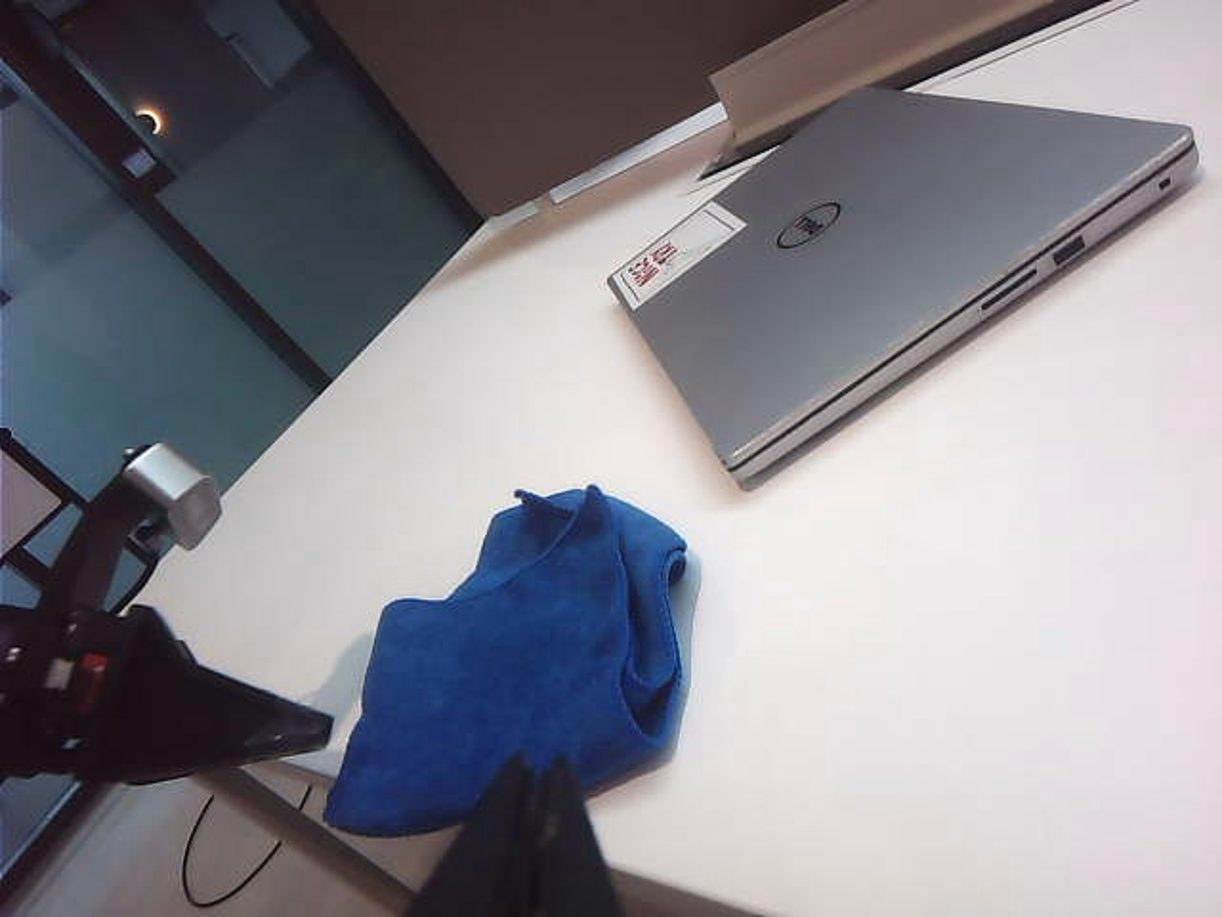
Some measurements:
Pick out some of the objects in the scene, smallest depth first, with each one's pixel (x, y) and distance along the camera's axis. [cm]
- blue cloth: [560, 639], 35.3 cm
- silver Dell laptop: [894, 224], 43.1 cm

